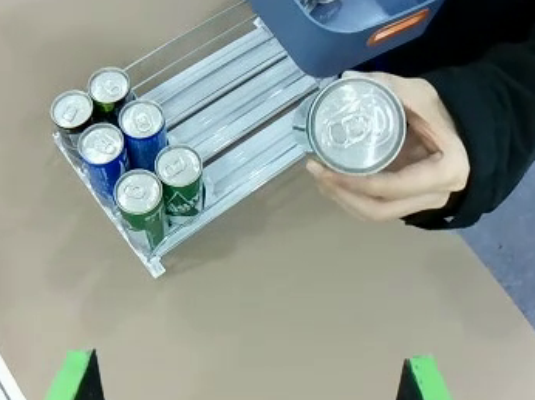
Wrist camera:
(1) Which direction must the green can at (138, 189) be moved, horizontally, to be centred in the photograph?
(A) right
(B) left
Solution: A
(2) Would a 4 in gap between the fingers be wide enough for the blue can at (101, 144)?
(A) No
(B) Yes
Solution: B
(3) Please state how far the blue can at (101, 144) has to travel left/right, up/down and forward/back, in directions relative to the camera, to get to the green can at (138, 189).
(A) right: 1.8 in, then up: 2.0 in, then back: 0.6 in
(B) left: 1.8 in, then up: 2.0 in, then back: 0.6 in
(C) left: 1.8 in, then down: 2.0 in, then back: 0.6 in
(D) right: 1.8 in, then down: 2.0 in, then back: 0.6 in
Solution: D
